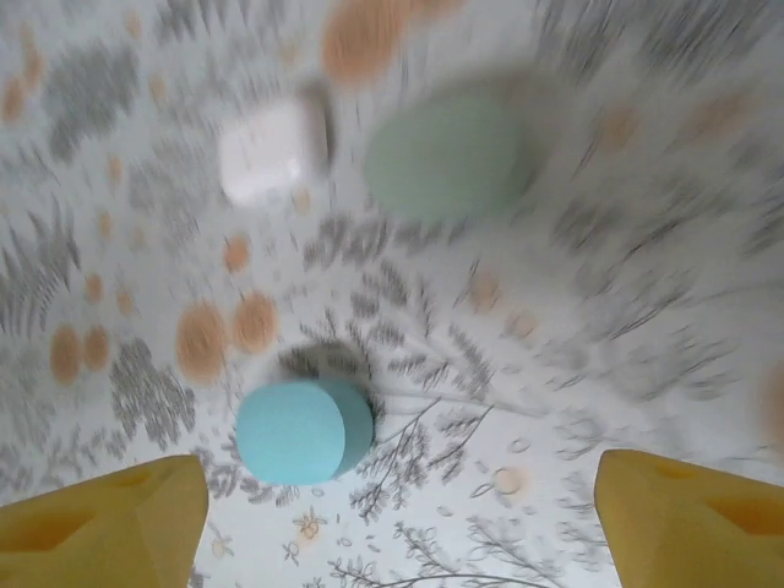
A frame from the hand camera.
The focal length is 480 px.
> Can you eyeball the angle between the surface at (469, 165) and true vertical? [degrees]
85
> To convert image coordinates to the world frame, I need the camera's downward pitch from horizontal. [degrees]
58
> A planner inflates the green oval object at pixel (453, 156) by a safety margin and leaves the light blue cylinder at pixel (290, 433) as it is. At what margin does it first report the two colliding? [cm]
6.9
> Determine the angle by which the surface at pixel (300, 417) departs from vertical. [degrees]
89
